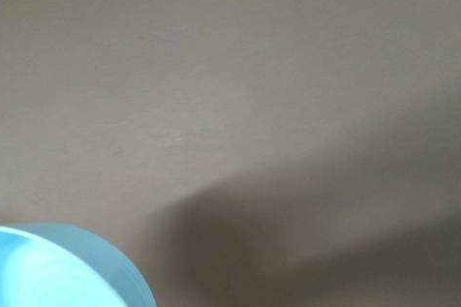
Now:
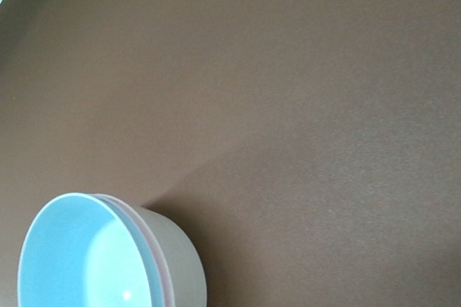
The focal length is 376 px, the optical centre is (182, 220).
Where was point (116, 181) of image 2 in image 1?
out of view
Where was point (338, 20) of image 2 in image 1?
[35, 150]
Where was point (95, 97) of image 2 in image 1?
out of view
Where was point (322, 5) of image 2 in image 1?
[26, 138]
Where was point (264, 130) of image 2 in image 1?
[5, 204]
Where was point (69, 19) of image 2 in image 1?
out of view
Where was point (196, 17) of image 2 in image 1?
out of view
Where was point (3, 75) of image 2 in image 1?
out of view
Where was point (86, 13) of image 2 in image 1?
out of view
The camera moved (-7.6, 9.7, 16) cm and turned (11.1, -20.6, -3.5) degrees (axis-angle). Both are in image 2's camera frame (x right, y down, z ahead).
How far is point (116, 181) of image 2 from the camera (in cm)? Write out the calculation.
In image 1: out of view, so can't triangulate
Depth: about 27.5 cm
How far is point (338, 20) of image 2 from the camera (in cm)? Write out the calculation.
In image 1: (35, 150)
Lens distortion: small
With the camera's turn undone = (35, 150) rotated by (-11.1, 20.6, 3.5) degrees = (181, 222)
Disparity in y = 222 - 20 = 202 px
Pixels from centre = 222 - 220 = 2 px
Depth = (focal length * move down - pixels from centre * move ahead) / disparity = (376 * 9.7 - 2 * 16) / 202 = (3647.2 - 32) / 202 = 3615.2 / 202 = 17.9 cm
